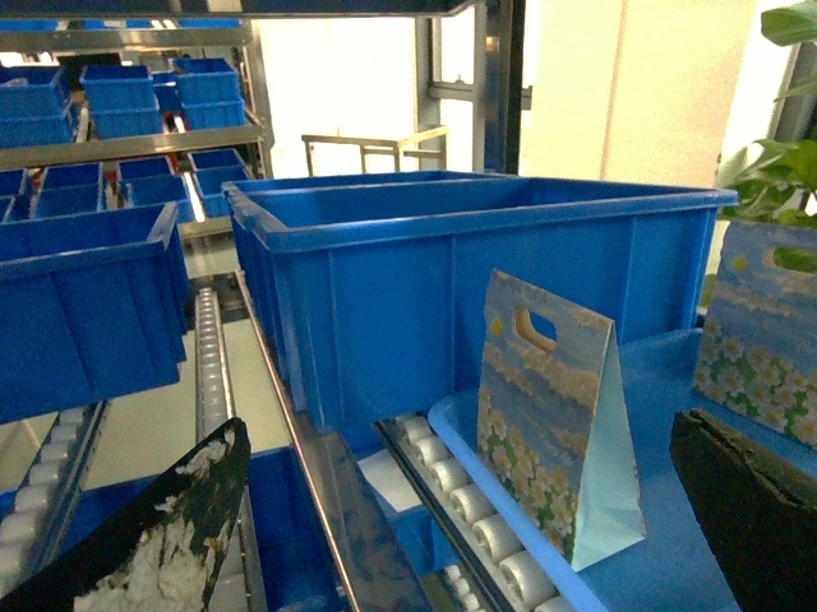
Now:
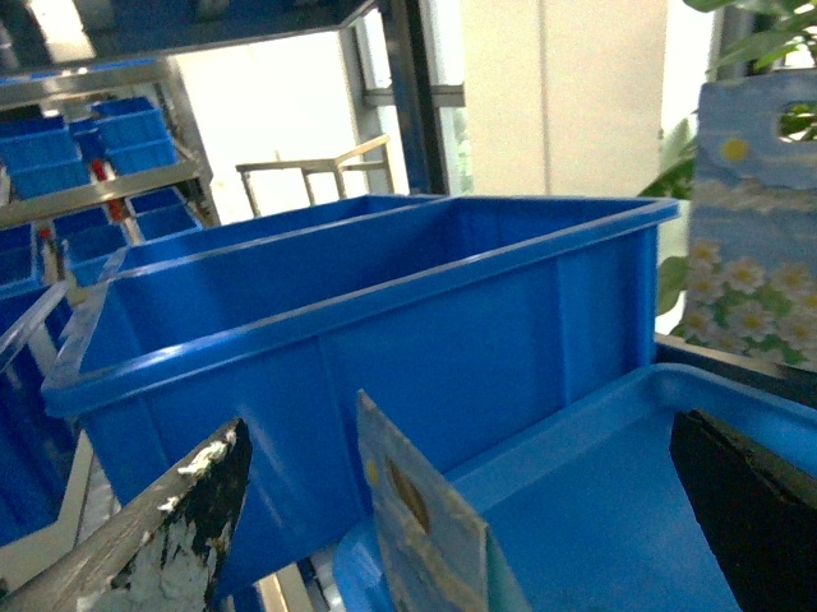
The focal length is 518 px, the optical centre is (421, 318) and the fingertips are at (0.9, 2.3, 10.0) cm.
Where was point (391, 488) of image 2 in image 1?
[515, 332]
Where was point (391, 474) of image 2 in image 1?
[516, 324]
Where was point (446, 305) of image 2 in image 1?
[544, 235]
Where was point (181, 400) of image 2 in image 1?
[353, 263]
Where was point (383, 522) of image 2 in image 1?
[501, 362]
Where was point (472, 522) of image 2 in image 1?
[602, 321]
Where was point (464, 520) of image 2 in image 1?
[593, 324]
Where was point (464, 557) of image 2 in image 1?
[588, 350]
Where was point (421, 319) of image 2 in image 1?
[525, 242]
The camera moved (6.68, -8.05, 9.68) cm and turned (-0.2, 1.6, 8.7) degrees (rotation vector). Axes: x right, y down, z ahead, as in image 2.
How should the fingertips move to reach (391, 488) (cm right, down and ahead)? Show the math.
In image 1: (515, 332)
Lens distortion: small
Without the rotation = (515, 332) rotated by (0.2, -1.6, -8.7) degrees = (501, 317)
Shift in y = 317 - 488 = -171 px
Pixels from centre = 317 - 318 = -1 px
Depth = (focal length * move down - pixels from centre * move ahead) / shift = (518 * (-8.05) - (-1) * 9.68) / (-171) = (-4169.9 - (-9.68)) / (-171) = -4160.22 / (-171) = 24.3 cm
Right of the camera = (x - centre x) * depth / focal length = (391 - 421) * 24.3 / 518 = -1.4 cm
Down from the camera = (y - centre y) * depth / focal length = (488 - 318) * 24.3 / 518 = 8.0 cm
Offset = (right, down, depth) - fingertips = (-1.4, 8.0, 24.3) - (0.9, 2.3, 10.0) = (-2.3, 5.7, 14.3) cm
If I closed now, would that point be between the fingertips? no
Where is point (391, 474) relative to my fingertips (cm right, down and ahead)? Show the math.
In image 1: (516, 324)
Lens distortion: small
Without the rotation = (516, 324) rotated by (0.2, -1.6, -8.7) degrees = (501, 309)
Shift in y = 309 - 474 = -165 px
Pixels from centre = 309 - 318 = -9 px
Depth = (focal length * move down - pixels from centre * move ahead) / shift = (518 * (-8.05) - (-9) * 9.68) / (-165) = (-4169.9 - (-87.12)) / (-165) = -4082.78 / (-165) = 24.7 cm
Right of the camera = (x - centre x) * depth / focal length = (391 - 421) * 24.7 / 518 = -1.4 cm
Down from the camera = (y - centre y) * depth / focal length = (474 - 318) * 24.7 / 518 = 7.4 cm
Offset = (right, down, depth) - fingertips = (-1.4, 7.4, 24.7) - (0.9, 2.3, 10.0) = (-2.3, 5.1, 14.7) cm
If I closed now, would that point be between the fingertips? no
